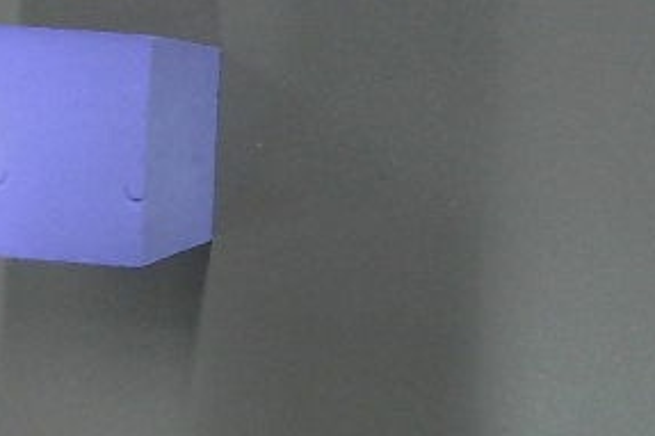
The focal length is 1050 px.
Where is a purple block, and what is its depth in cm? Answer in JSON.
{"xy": [67, 147], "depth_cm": 26.8}
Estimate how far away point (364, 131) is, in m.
0.324
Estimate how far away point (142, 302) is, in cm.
33.4
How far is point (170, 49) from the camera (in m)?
0.282
